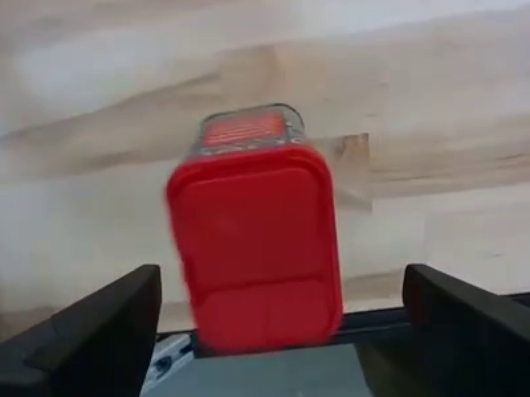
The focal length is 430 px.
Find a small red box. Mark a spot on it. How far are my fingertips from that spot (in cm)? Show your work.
Where the fingertips would meet: pixel (284, 281), depth ~ 11.0 cm
Small red box: pixel (251, 208), depth ~ 12.4 cm
Ahead = object depth - fingertip depth = 12.4 - 11.0 = 1.4 cm
Right of the fingertips ~ -0.8 cm
Down from the fingertips ~ -1.9 cm
Straight-line distance = sqrt(ahead**2 + right**2 + down**2) = sqrt(1.4**2 + (-0.8)**2 + (-1.9)**2) = 2.5 cm
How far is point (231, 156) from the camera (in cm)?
12.0
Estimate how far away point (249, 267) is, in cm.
13.1
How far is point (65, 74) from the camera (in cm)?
18.9
